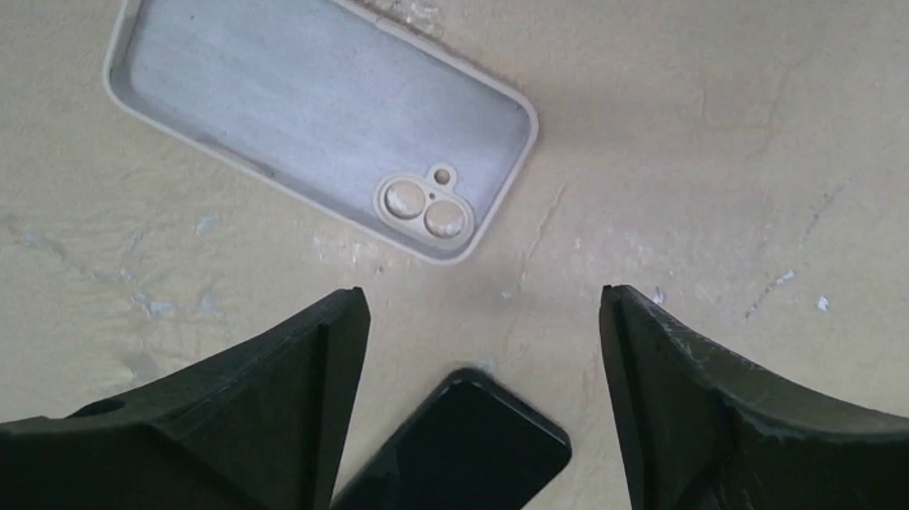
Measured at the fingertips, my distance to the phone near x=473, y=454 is 14 cm.
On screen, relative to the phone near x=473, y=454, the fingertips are higher.
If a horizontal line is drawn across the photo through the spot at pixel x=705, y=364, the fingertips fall above it.
